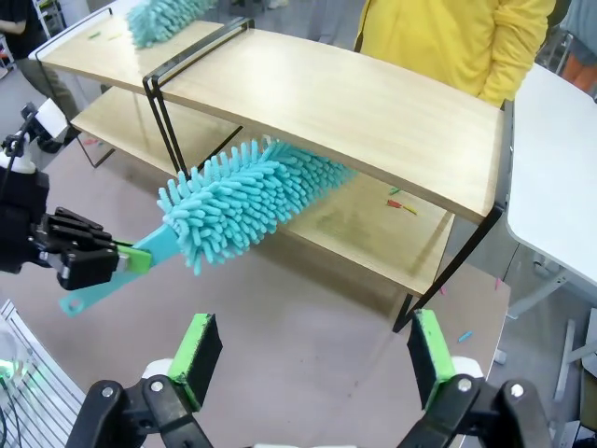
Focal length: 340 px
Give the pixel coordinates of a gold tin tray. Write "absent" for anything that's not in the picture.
absent
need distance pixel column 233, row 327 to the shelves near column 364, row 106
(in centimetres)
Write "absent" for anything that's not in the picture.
41.3 cm
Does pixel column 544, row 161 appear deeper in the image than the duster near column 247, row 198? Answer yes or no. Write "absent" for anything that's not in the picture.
yes
